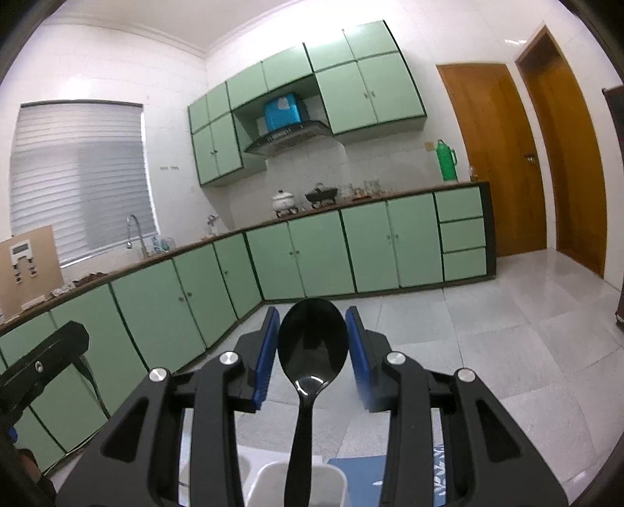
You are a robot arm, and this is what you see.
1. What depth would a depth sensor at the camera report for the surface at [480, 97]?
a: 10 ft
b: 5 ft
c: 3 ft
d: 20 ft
b
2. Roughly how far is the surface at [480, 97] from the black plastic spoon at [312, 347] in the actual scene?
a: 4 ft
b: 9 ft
b
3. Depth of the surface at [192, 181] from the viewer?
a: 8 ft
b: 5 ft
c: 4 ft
a
